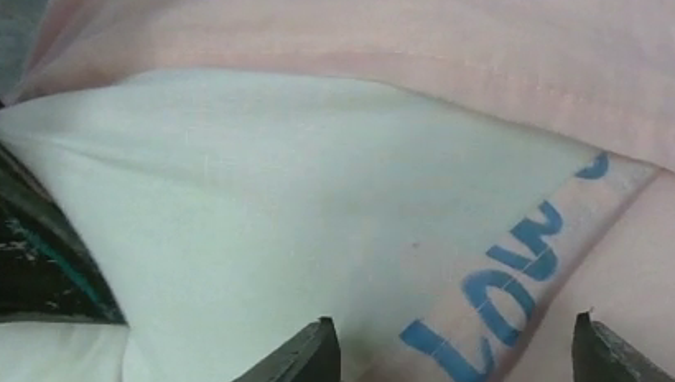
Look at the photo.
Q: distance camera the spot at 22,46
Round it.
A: I'd say 0.54 m.
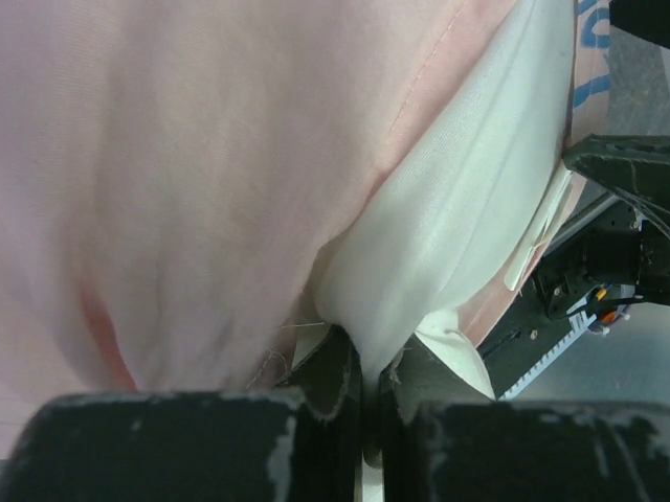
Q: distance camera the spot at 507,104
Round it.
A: I'd say 0.10 m.
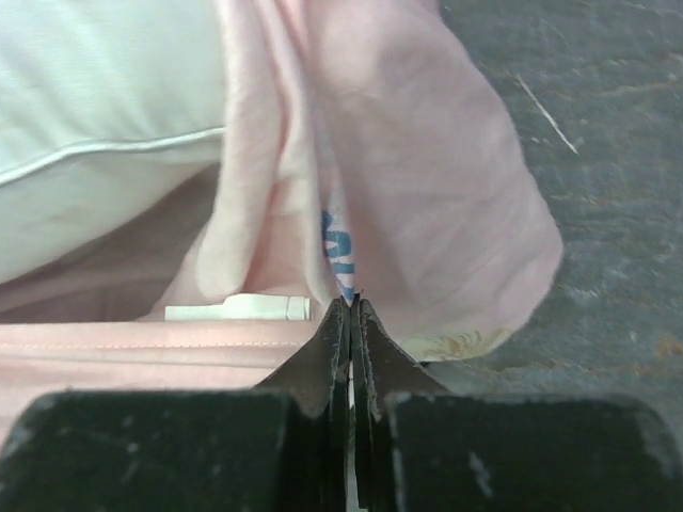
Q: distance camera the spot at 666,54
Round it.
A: I'd say 0.31 m.
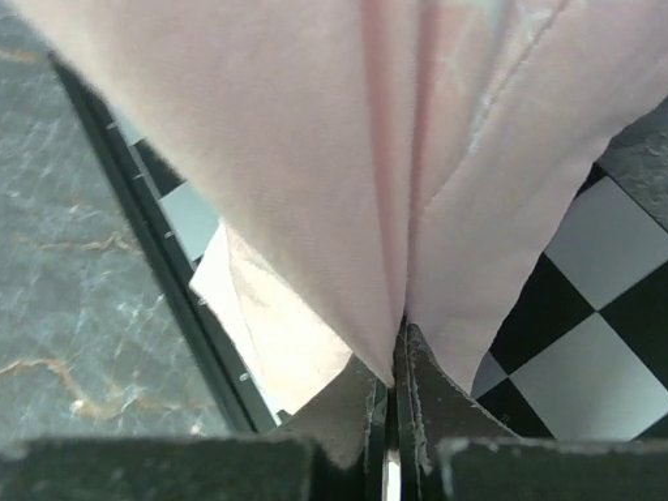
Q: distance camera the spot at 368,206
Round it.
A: I'd say 0.12 m.
